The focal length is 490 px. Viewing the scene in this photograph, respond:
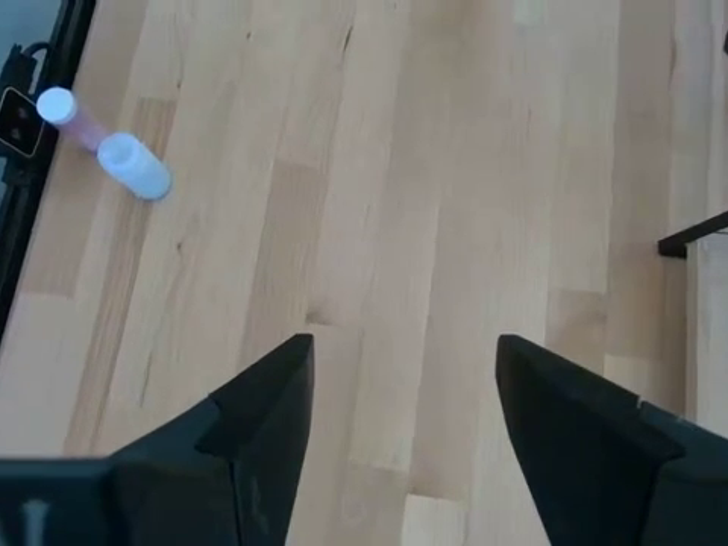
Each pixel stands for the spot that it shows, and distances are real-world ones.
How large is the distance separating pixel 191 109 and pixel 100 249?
0.140m

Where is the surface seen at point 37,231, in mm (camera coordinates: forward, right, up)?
(399, -269, 34)

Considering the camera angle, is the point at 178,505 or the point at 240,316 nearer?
the point at 178,505

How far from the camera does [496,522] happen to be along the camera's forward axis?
0.364m

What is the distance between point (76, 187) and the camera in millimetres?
406

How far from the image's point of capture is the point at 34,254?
1.295 feet

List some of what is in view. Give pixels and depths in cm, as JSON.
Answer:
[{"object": "bottle", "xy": [134, 164], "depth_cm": 35.2}]

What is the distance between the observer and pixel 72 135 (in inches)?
14.93

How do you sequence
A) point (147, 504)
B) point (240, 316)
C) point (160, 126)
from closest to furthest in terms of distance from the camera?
1. point (147, 504)
2. point (240, 316)
3. point (160, 126)

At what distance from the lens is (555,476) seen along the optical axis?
0.082m

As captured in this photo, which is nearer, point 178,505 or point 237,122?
point 178,505

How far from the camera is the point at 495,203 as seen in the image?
0.411 metres

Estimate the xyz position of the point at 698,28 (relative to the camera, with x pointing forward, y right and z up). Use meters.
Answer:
(0.448, 0.302, 0.222)

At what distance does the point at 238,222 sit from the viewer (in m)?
0.403

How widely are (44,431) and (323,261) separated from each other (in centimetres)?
24.9

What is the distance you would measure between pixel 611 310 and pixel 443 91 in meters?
0.229

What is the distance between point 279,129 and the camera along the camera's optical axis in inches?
16.49

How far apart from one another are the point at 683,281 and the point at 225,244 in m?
0.372
